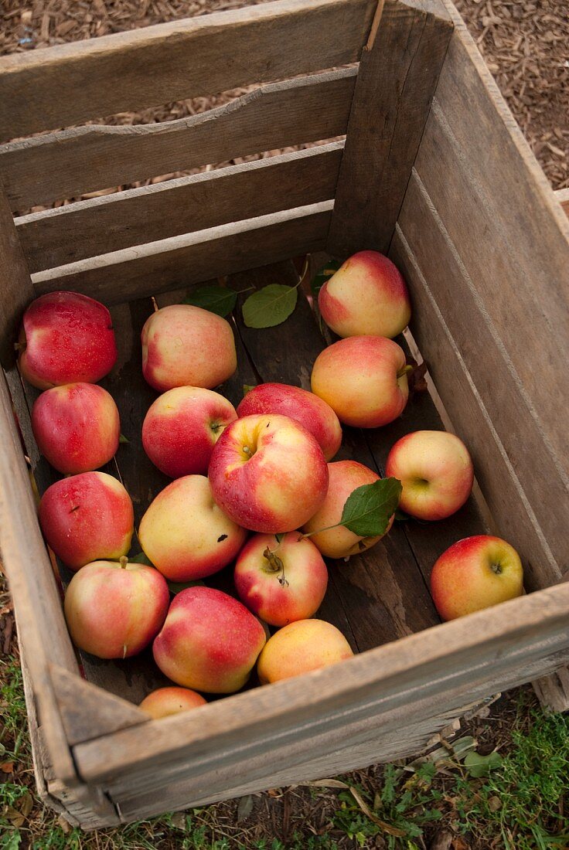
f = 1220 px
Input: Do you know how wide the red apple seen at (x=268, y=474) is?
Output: roughly 8 centimetres
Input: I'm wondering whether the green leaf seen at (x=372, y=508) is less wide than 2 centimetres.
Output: no
